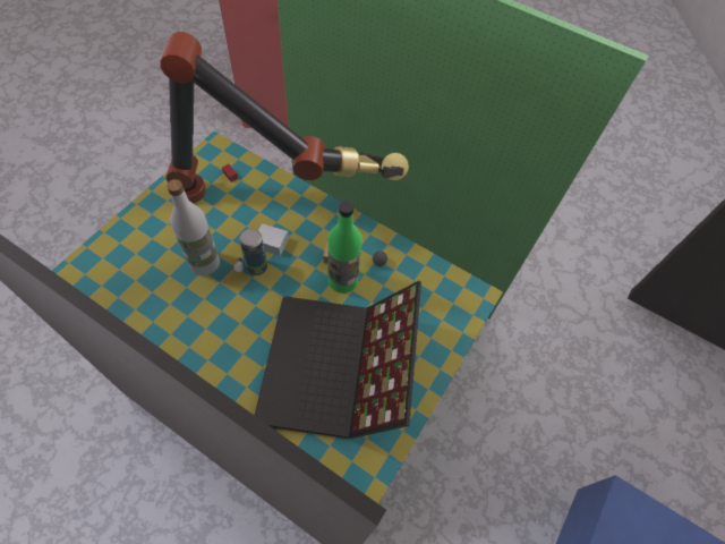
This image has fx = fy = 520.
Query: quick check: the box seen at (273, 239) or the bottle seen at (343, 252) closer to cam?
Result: bottle
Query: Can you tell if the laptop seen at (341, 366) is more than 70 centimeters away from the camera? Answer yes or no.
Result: Yes.
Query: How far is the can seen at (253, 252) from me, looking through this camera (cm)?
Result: 122
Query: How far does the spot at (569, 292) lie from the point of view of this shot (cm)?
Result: 222
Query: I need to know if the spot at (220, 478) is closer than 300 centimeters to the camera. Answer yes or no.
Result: Yes.
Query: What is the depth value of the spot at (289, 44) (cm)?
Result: 163
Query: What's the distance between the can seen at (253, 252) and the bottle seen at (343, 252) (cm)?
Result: 23
